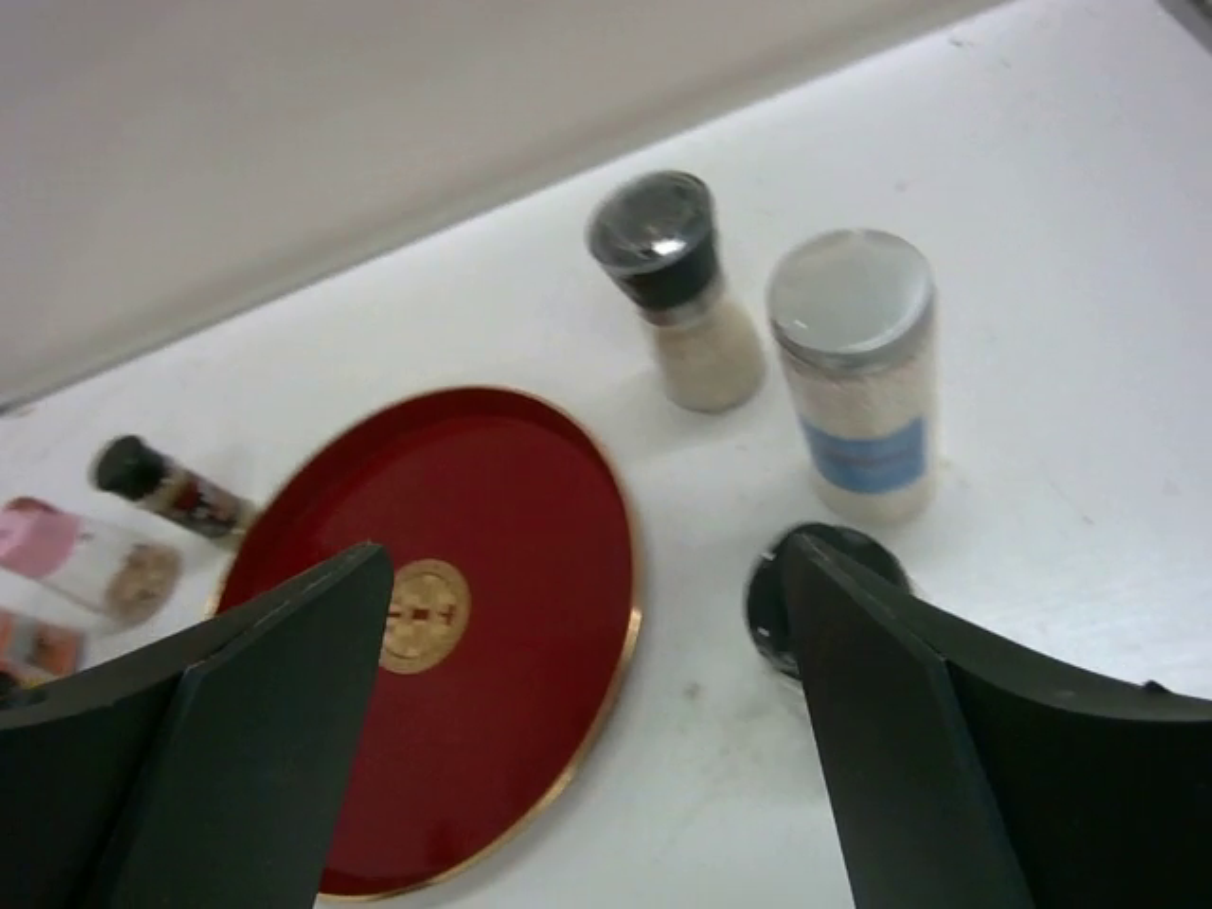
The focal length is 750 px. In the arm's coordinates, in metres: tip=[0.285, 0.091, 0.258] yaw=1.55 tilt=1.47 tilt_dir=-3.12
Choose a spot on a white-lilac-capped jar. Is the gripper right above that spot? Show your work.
White-lilac-capped jar: pixel (853, 294)
Where the gripper would land: (807, 775)
Error right in the picture ≈ 0.064 m
Error up in the picture ≈ 0.130 m
Picture right, in the arm's axes = (cos(yaw), sin(yaw)) = (cos(1.55), sin(1.55)) = (0.021, 1.000)
Picture up, in the arm's axes = (-sin(yaw), cos(yaw)) = (-1.000, 0.021)
Move = error right × picture right + error up × picture up = 0.064 × (0.021, 1.000) + 0.130 × (-1.000, 0.021) = (-0.129, 0.067) m
New position = tip + move = (0.285, 0.091) + (-0.129, 0.067) = (0.156, 0.158) m
Distance to move = √((-0.129)² + 0.067²) = 0.145 m
Lined up (within 0.02 m)? 0.145 ≥ 0.02, so no
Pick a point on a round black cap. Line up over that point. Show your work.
Round black cap: pixel (127, 468)
Where the gripper would land: (807, 775)
Error right in the picture ≈ -0.372 m
Error up in the picture ≈ 0.190 m
Picture right, in the arm's axes = (cos(yaw), sin(yaw)) = (cos(1.55), sin(1.55)) = (0.021, 1.000)
Picture up, in the arm's axes = (-sin(yaw), cos(yaw)) = (-1.000, 0.021)
Move = error right × picture right + error up × picture up = -0.372 × (0.021, 1.000) + 0.190 × (-1.000, 0.021) = (-0.198, -0.368) m
New position = tip + move = (0.285, 0.091) + (-0.198, -0.368) = (0.087, -0.277) m
Distance to move = √((-0.198)² + (-0.368)²) = 0.418 m
Already lined up (within 0.02 m)? 0.418 ≥ 0.02, so no
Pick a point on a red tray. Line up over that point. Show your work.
Red tray: pixel (495, 502)
Where the gripper would land: (807, 775)
Error right in the picture ≈ -0.167 m
Error up in the picture ≈ 0.174 m
Picture right, in the arm's axes = (cos(yaw), sin(yaw)) = (cos(1.55), sin(1.55)) = (0.021, 1.000)
Picture up, in the arm's axes = (-sin(yaw), cos(yaw)) = (-1.000, 0.021)
Move = error right × picture right + error up × picture up = -0.167 × (0.021, 1.000) + 0.174 × (-1.000, 0.021) = (-0.178, -0.163) m
New position = tip + move = (0.285, 0.091) + (-0.178, -0.163) = (0.107, -0.072) m
Distance to move = √((-0.178)² + (-0.163)²) = 0.241 m
Already lined up (within 0.02 m)? 0.241 ≥ 0.02, so no
